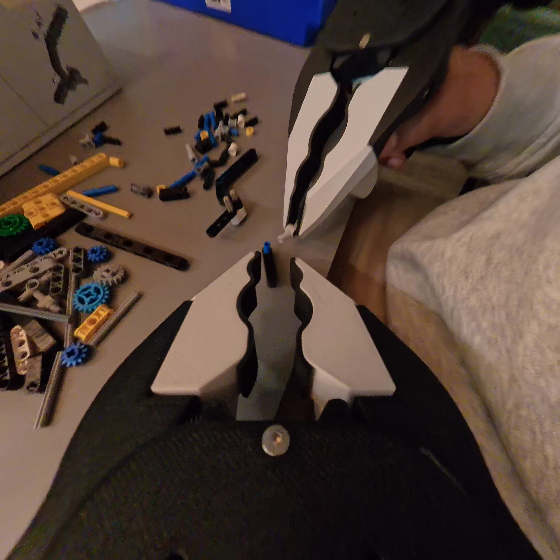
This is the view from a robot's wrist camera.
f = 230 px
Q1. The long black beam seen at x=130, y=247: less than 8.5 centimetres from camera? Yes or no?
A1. No

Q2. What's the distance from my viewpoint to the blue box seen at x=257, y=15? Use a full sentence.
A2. The z-distance from the camera to the blue box seen at x=257, y=15 is 32 centimetres.

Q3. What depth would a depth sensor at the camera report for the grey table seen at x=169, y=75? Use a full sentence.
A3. Looking through the camera, the grey table seen at x=169, y=75 is about 28 centimetres away.

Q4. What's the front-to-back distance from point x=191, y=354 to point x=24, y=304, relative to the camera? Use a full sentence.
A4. Point x=24, y=304 is more remote from the camera than point x=191, y=354 by 8 centimetres.

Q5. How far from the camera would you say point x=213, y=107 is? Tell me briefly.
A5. The depth of point x=213, y=107 is 25 centimetres.

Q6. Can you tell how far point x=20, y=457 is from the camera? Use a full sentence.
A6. As far as I can tell, point x=20, y=457 is 12 centimetres from the camera.

